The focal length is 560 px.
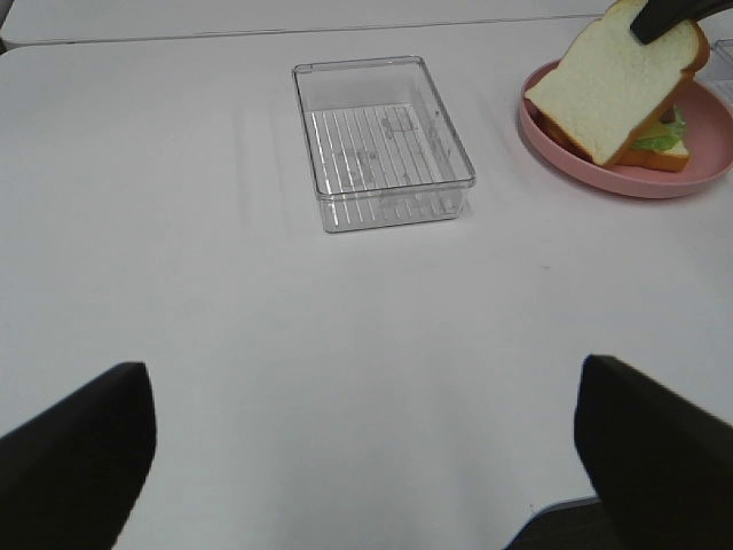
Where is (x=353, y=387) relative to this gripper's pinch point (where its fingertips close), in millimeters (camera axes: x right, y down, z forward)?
(-7, 64, 271)

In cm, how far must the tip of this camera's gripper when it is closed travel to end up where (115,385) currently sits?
4.9

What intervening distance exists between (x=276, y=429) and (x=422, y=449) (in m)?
0.095

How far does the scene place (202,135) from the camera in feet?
1.841

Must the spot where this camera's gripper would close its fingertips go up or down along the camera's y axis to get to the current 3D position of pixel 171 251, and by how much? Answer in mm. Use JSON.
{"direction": "up", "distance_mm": 30}

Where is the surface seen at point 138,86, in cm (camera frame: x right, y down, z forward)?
(-24.2, -17.5, 60.9)

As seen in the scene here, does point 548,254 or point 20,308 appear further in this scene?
point 548,254

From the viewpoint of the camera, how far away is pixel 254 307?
43.2 centimetres

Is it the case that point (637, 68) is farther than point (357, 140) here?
No

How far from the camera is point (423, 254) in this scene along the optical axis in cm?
47.4

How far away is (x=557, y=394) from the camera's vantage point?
0.395 meters

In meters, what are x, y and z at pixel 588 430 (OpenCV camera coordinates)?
(0.046, 0.037, 0.116)

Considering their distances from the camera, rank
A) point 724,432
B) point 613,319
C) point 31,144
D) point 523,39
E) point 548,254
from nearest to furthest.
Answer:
point 724,432 < point 613,319 < point 548,254 < point 31,144 < point 523,39

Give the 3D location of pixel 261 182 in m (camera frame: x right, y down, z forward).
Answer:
(-0.095, -0.062, 0.522)

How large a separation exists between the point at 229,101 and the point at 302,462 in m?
0.392

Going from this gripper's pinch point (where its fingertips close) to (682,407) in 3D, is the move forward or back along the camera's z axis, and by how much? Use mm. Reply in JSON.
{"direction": "back", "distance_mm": 26}

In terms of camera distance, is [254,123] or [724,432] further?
[254,123]

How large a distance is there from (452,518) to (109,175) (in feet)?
1.332

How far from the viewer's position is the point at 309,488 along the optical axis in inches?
13.65

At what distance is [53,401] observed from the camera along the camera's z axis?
14.85 inches

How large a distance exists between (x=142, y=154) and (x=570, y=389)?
1.398 ft

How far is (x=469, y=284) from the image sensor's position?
0.455 m

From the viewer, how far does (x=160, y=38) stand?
2.210 ft

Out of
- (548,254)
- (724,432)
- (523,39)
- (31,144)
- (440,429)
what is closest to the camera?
(724,432)

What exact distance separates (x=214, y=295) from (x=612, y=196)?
367mm

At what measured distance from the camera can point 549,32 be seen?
2.352ft

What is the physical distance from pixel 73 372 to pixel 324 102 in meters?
0.350
